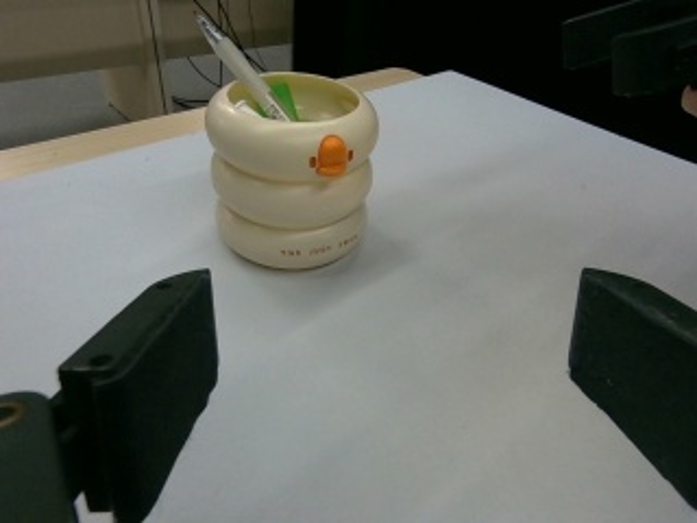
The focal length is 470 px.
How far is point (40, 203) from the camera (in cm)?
33.5
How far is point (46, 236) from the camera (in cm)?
30.8
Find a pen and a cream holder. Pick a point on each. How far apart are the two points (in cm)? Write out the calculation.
Pen: pixel (227, 51), depth ≈ 26.5 cm
Cream holder: pixel (290, 168), depth ≈ 25.1 cm
Difference in the image plane ≈ 7.9 cm
Depth difference = 26.5 - 25.1 = 1.4 cm
Distance = sqrt(difference in the image plane^2 + depth difference^2) = sqrt(7.9^2 + 1.4^2) = 8.0 cm
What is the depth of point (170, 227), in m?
0.329
